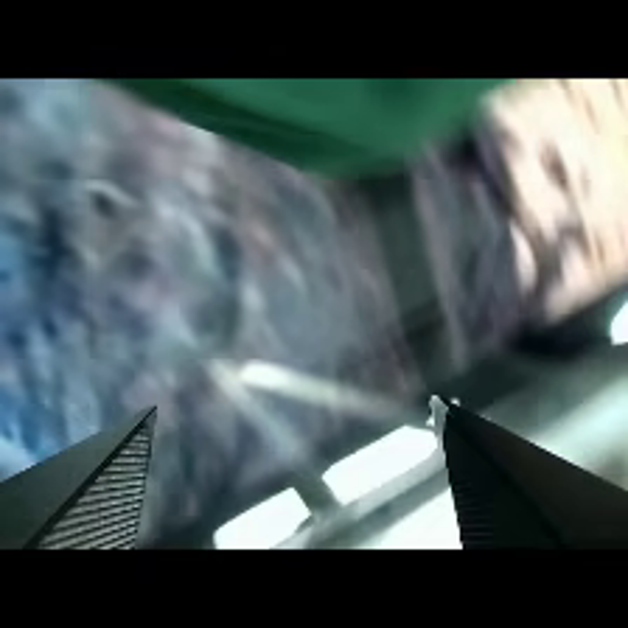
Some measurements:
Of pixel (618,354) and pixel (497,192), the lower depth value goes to pixel (497,192).
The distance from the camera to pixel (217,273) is 33 centimetres.
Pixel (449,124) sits 36 centimetres from the camera.
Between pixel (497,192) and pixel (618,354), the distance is 17 centimetres.
